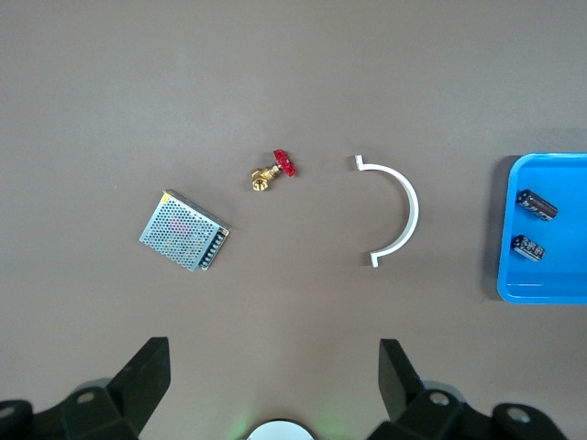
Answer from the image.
<question>Please determine whether the surface at (450, 24) is closer to the camera than the surface at (54, 288).</question>
<answer>yes</answer>
<question>What's the distance from my viewpoint to the capacitors near (537, 203)? A rough figure will do.</question>
<answer>60 cm</answer>
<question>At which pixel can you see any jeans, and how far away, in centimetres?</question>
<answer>not in this picture</answer>
